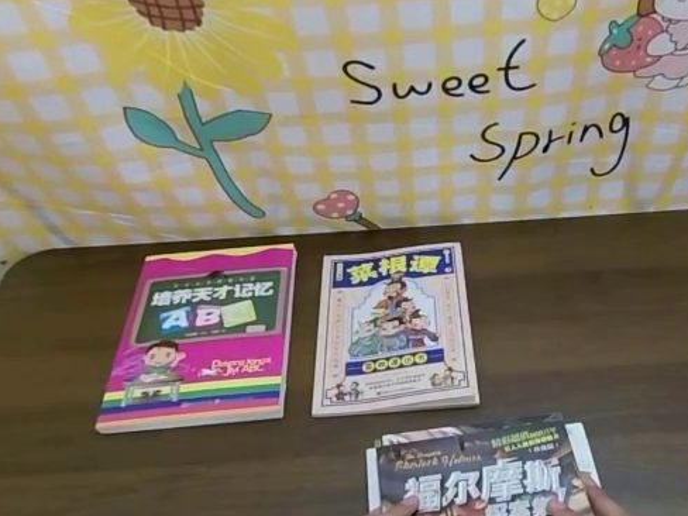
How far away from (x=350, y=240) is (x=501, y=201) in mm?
172

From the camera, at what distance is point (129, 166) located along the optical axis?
0.697 m

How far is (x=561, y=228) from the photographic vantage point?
2.463ft

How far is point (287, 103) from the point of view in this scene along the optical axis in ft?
2.023

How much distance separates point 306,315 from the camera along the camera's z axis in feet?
2.231

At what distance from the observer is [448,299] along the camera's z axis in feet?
2.138

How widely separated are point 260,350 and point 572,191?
0.368 metres

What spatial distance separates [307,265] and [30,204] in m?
0.286

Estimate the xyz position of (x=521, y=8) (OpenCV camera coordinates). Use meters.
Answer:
(0.138, -0.216, 0.537)

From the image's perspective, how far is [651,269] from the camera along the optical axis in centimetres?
67.4

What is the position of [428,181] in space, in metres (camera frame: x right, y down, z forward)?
(0.086, -0.085, 0.695)

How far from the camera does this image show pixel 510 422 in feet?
1.692

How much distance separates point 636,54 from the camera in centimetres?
58.4

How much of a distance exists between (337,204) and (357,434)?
0.276 metres

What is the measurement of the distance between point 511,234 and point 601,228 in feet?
0.337

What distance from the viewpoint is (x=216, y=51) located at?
0.584 metres

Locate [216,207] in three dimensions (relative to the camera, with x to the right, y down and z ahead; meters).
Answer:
(-0.127, -0.056, 0.740)
